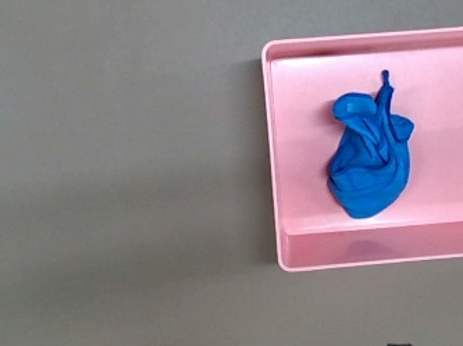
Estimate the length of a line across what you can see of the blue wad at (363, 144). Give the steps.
Actual size ≈ 8.0 cm
Edges: (339, 142), (408, 148)
Apparent size = √((408 - 339)² + (148 - 142)²) = 69 px
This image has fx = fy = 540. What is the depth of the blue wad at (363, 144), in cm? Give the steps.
Depth = focal length × actual size / apparent size = 540 × 8.0 / 69 = 62.6 cm
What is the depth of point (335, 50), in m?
0.63
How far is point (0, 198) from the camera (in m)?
0.66
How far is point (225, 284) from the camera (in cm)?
67.8
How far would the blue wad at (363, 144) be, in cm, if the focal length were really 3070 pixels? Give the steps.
Depth = focal length × actual size / apparent size = 3070 × 8.0 / 69 = 355.9 cm
